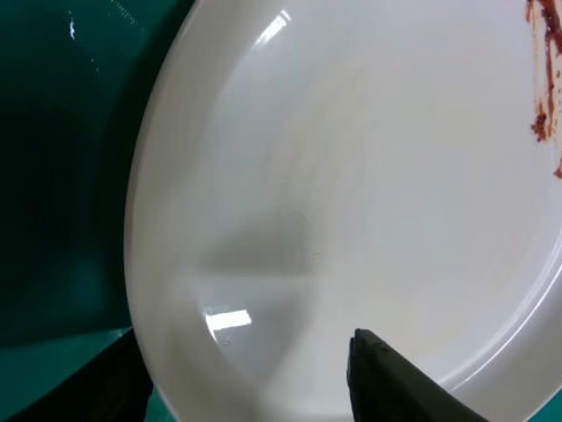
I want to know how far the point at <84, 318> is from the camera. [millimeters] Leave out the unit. 98
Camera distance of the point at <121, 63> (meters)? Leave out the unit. 0.086
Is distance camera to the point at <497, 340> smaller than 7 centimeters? No
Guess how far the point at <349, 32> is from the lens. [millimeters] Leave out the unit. 100
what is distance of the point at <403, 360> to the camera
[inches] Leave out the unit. 3.1
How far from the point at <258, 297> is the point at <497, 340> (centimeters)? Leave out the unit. 11.8
